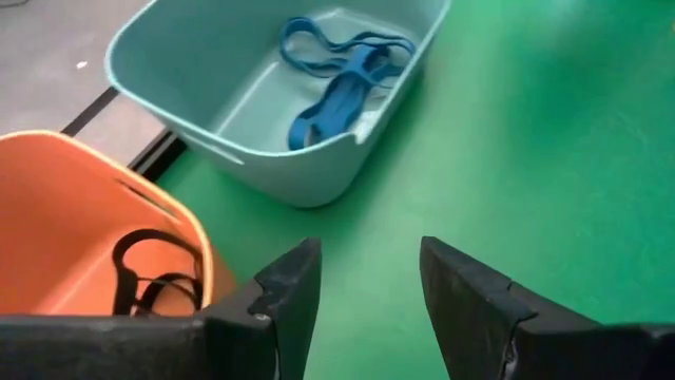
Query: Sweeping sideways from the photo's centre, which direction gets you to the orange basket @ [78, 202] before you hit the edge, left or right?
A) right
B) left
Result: B
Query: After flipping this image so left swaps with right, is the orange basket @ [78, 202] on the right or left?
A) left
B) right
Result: B
